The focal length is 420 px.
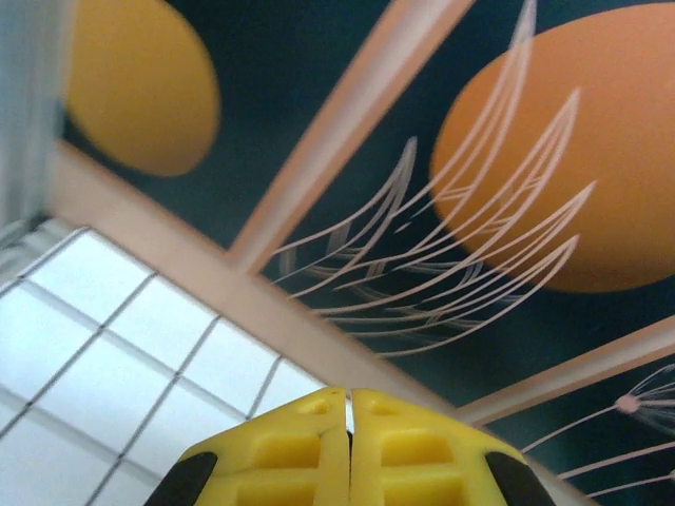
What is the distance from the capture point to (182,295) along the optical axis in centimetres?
54.5

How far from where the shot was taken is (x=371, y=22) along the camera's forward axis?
0.950ft

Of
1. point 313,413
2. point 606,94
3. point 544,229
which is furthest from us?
point 544,229

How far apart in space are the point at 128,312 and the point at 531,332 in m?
0.452

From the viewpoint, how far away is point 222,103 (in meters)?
0.362

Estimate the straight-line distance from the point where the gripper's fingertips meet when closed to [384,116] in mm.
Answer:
278

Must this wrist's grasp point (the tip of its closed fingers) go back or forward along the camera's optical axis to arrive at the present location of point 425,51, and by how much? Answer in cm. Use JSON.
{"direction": "forward", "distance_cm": 19.7}

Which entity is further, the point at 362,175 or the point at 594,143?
the point at 362,175

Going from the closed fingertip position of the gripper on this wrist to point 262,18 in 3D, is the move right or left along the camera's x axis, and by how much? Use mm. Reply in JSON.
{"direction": "left", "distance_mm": 56}

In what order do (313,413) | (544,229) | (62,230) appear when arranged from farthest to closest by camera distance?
(62,230) > (544,229) > (313,413)

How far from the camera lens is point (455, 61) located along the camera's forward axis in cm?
29.0

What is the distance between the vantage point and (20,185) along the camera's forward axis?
0.467m

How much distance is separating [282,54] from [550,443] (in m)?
0.544

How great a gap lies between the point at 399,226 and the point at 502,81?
14.9 centimetres

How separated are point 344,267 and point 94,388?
291 millimetres

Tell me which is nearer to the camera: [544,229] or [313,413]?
[313,413]

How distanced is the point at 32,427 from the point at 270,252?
27.9cm

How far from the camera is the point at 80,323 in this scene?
459 mm

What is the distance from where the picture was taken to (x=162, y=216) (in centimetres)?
47.3

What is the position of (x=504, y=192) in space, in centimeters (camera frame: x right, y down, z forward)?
(13.8, -5.1, 33.9)

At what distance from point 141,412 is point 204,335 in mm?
116

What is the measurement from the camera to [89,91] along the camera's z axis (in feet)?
1.290

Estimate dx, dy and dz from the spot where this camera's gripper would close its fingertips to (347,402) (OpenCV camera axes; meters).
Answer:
(0.001, -0.006, -0.012)

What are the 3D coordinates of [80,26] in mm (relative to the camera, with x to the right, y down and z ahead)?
(-218, -196, 354)

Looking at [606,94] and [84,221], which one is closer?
[606,94]

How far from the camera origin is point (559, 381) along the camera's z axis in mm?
453

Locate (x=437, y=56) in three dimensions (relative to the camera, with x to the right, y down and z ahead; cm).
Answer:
(7.1, -14.0, 29.1)
